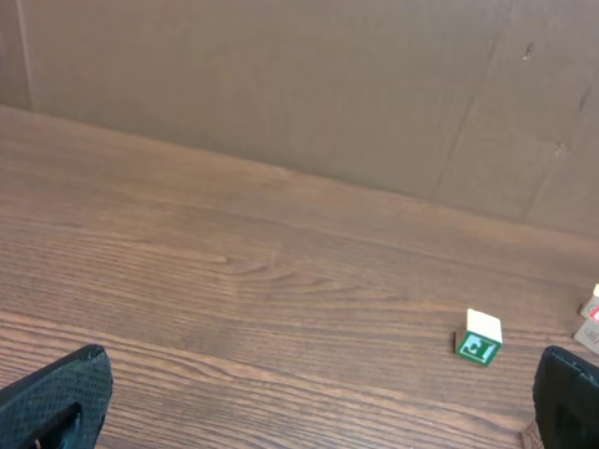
<question>left or right of the gripper, the block at (478, 341)?</question>
<answer>Right.</answer>
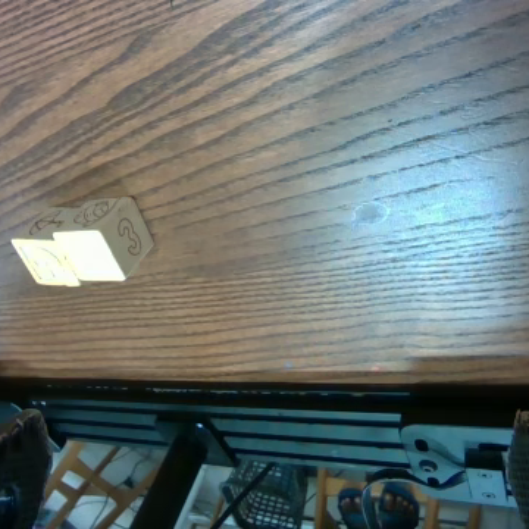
<question>left or right of the gripper, the cream cube at (106, 243)?</question>
<answer>Left.</answer>
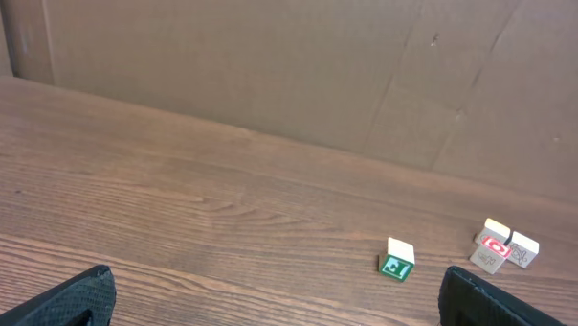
<question>left or right of the gripper, the block at (396, 262)?</question>
<answer>Right.</answer>
